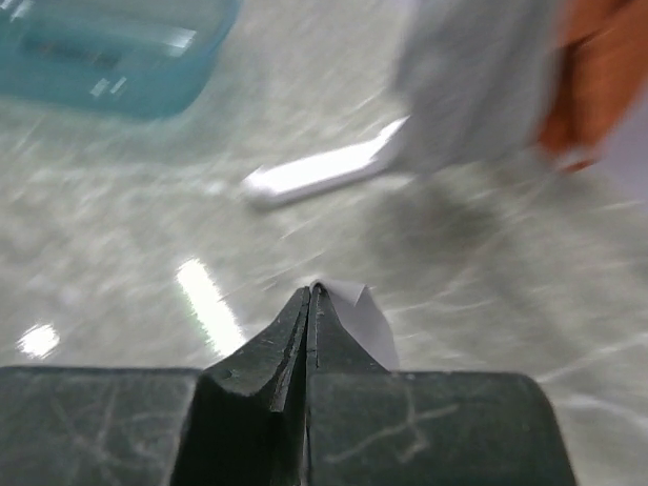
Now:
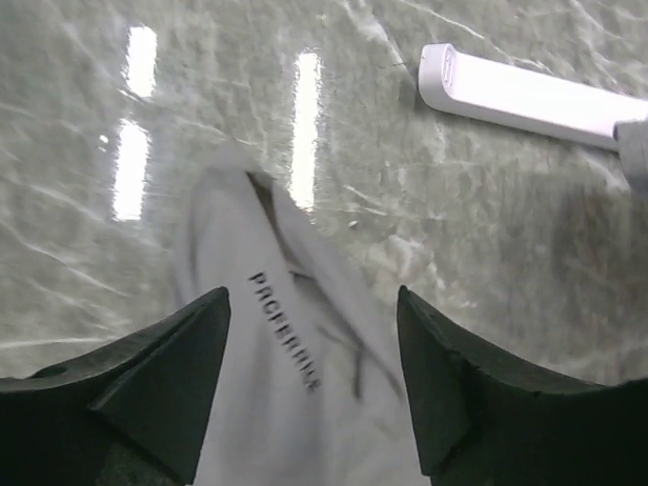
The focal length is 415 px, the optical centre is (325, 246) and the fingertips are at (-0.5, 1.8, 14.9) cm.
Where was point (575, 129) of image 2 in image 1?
[356, 171]
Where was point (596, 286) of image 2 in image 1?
[435, 236]
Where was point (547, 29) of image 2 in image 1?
[310, 137]
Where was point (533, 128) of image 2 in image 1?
[336, 182]
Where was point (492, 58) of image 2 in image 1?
[290, 163]
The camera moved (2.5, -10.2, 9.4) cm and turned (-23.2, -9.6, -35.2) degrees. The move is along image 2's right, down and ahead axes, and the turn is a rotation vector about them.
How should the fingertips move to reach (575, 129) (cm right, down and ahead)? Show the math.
Match in image 1: (356, 171)
Lens distortion: small
With the camera's turn undone = (356, 171) rotated by (23.2, 9.6, 35.2) degrees = (538, 42)
Disparity in y = 42 - 129 = -87 px
Pixels from centre = 42 - 246 = -204 px
Depth = (focal length * move down - pixels from centre * move ahead) / disparity = (415 * (-10.2) - (-204) * 9.4) / (-87) = (-4233 - (-1917.6)) / (-87) = -2315.4 / (-87) = 26.6 cm
Right of the camera: about 16.3 cm
Down from the camera: about -7.6 cm
From the fingertips = (right, down, depth) - fingertips = (16.3, -7.6, 26.6) - (-0.5, 1.8, 14.9) = (16.8, -9.4, 11.7) cm
If I closed now, would that point be between the fingertips? no
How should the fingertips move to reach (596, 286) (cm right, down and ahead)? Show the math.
Match in image 1: (435, 236)
Lens distortion: small
With the camera's turn undone = (435, 236) rotated by (23.2, 9.6, 35.2) degrees = (557, 162)
Disparity in y = 162 - 286 = -124 px
Pixels from centre = 162 - 246 = -84 px
Depth = (focal length * move down - pixels from centre * move ahead) / disparity = (415 * (-10.2) - (-84) * 9.4) / (-124) = (-4233 - (-789.6)) / (-124) = -3443.4 / (-124) = 27.8 cm
Right of the camera: about 18.5 cm
Down from the camera: about 2.7 cm
From the fingertips = (right, down, depth) - fingertips = (18.5, 2.7, 27.8) - (-0.5, 1.8, 14.9) = (19.0, 0.9, 12.9) cm
If I closed now, would that point be between the fingertips? no
